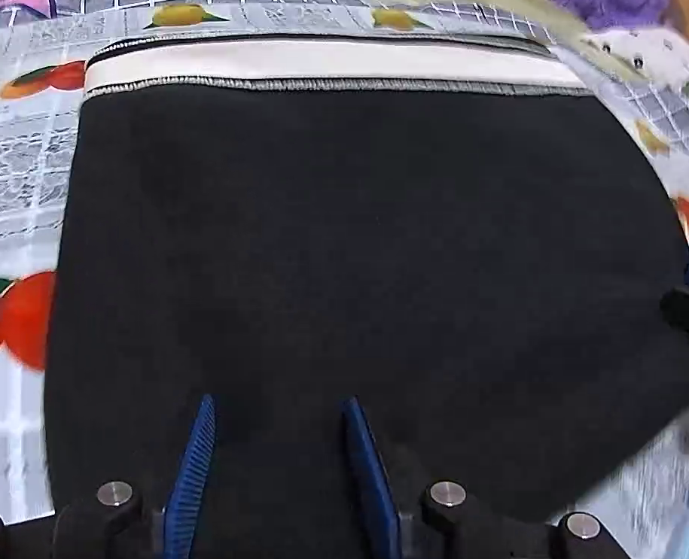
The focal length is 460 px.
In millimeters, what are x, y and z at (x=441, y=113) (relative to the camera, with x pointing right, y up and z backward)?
(52, 85, -226)

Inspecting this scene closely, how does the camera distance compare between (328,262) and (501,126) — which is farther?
(501,126)

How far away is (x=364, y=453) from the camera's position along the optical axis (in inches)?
3.84

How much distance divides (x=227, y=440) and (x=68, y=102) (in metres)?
0.273

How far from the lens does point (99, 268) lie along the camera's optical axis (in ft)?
0.476

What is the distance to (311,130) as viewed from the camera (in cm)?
20.3

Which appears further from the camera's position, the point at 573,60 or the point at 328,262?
the point at 573,60

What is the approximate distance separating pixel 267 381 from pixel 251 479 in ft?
0.100

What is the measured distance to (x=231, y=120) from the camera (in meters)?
0.198

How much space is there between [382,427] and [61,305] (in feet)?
0.366

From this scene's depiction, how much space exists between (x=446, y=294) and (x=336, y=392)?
0.184 feet

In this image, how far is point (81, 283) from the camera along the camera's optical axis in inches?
5.55

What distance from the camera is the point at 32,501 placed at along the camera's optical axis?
0.341 feet

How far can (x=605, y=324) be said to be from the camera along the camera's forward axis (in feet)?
0.561

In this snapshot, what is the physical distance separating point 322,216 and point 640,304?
0.151 meters

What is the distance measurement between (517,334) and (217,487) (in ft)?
0.370

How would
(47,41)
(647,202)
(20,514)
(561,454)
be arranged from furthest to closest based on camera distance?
(47,41), (647,202), (561,454), (20,514)

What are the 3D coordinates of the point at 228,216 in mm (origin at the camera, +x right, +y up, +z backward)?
(-42, 24, -166)

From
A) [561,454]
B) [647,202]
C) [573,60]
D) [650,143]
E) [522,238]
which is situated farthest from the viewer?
[573,60]

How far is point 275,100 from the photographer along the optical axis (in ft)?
0.696

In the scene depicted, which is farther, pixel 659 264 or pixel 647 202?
pixel 647 202

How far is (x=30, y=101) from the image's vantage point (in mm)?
258

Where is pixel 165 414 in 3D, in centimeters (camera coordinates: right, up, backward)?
(-4.9, -3.8, -11.8)
